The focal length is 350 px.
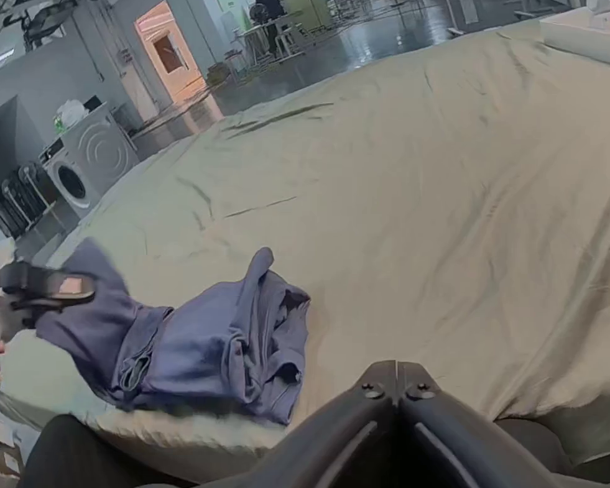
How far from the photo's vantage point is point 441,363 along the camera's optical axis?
255mm

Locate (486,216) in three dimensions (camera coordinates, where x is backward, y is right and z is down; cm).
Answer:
(-34.4, 19.3, -2.8)

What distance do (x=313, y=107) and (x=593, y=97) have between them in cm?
68.3

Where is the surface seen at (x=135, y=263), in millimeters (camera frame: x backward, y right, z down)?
(-670, -340, 42)

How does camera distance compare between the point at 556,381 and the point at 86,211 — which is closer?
the point at 556,381

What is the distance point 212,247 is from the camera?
1.852ft

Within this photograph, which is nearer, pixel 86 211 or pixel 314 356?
pixel 314 356

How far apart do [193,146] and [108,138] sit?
2.078 metres

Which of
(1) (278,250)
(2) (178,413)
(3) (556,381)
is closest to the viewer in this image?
(3) (556,381)

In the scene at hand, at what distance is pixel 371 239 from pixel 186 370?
24.6 cm

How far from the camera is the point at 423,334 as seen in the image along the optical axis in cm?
28.4

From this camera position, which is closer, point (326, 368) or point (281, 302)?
point (326, 368)

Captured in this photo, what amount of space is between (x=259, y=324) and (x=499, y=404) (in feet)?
0.705

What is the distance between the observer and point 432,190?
1.376 ft

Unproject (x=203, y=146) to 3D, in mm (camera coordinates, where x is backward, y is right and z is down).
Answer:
(-1136, -349, -314)

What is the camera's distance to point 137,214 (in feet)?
2.981

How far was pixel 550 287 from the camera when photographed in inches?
9.75

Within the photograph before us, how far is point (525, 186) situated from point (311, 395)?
319mm

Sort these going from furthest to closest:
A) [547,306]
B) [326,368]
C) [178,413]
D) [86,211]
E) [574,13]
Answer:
[86,211] > [574,13] > [178,413] > [326,368] > [547,306]

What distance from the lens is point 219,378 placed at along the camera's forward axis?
1.024ft

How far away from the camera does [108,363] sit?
0.375 m

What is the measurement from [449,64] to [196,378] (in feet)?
2.812

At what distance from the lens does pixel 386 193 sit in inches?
18.11
